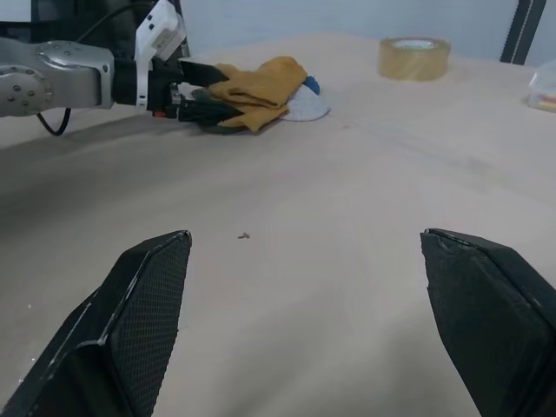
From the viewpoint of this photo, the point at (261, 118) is 38 cm away.
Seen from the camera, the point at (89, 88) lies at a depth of 34 cm.
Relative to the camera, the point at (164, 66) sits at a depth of 37 cm.
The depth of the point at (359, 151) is 33 cm.
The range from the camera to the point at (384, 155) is 32 cm.
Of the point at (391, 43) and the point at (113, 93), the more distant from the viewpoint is the point at (391, 43).
